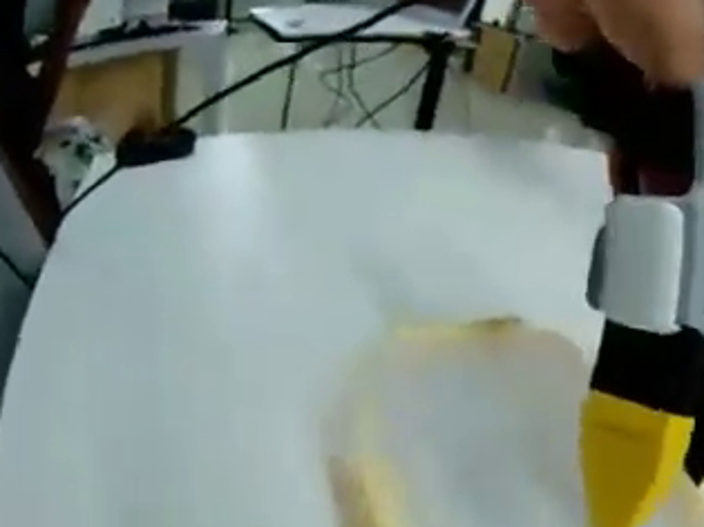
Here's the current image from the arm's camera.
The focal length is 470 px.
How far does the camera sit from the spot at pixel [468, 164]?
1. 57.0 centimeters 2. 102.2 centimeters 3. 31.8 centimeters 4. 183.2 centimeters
1
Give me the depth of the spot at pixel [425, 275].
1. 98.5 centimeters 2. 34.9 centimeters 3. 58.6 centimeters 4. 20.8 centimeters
2
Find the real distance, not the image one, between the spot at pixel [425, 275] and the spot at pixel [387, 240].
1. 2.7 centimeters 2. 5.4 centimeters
2
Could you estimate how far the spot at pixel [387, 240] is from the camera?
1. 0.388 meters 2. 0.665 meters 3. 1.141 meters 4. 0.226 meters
1
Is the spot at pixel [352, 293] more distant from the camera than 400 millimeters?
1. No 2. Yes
1
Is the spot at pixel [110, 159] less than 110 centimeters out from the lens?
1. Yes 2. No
1
